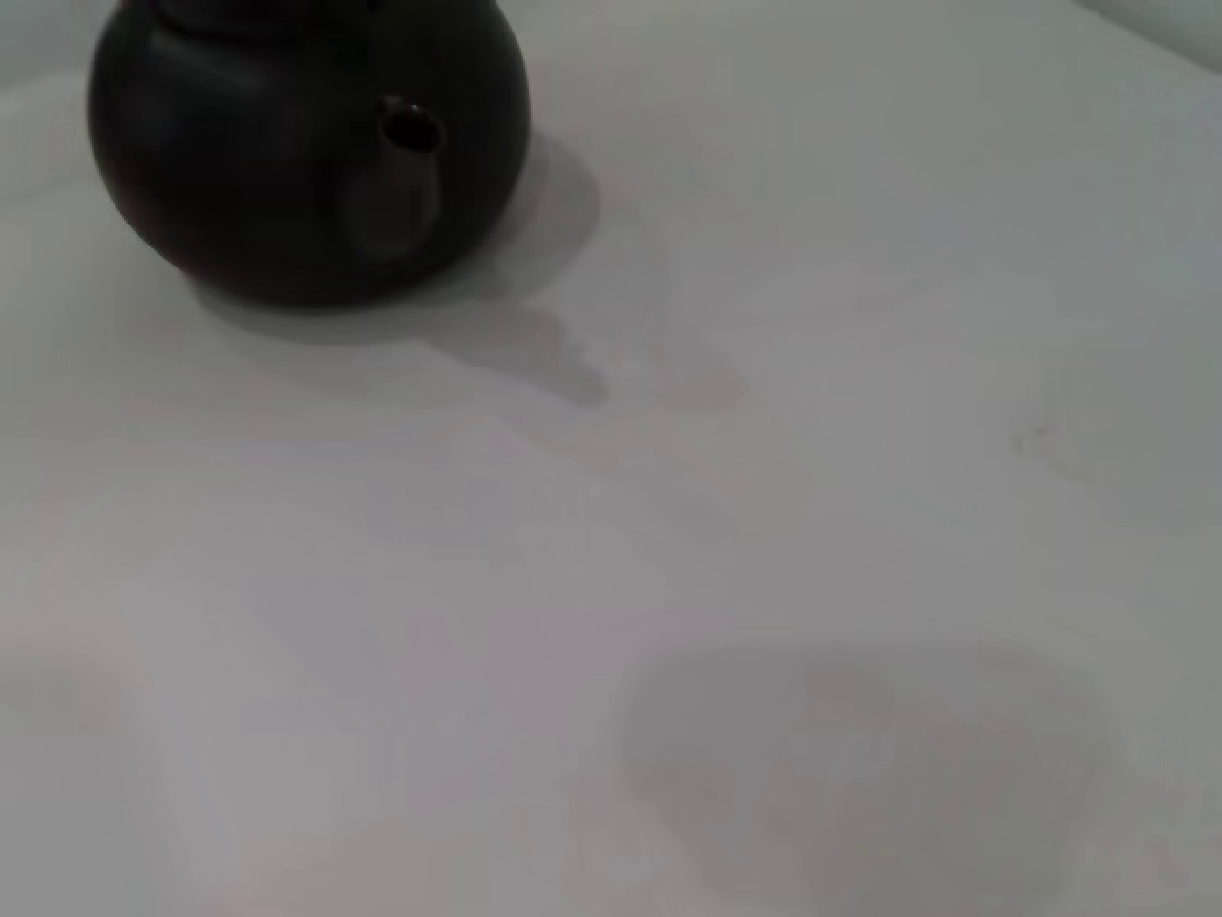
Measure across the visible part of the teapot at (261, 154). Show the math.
Actual span ≈ 12.6 cm
Edges: (94, 154), (526, 154)
Span in pixels = 526 − 94 = 432 px
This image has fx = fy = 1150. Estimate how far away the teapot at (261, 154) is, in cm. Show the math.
Depth = focal length × actual span / span in pixels = 1150 × 12.6 / 432 = 33.5 cm
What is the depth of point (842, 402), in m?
0.332
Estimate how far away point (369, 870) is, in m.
0.245
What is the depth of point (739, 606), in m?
0.285
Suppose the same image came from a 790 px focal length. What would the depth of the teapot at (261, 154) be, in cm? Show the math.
Depth = focal length × actual span / span in pixels = 790 × 12.6 / 432 = 23.0 cm
